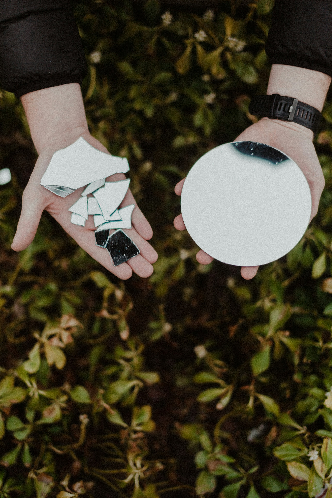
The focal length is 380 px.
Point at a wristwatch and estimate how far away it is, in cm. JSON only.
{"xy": [286, 110], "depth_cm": 38.4}
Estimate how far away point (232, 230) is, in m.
0.381
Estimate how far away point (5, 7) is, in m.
0.351
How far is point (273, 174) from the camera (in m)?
0.380
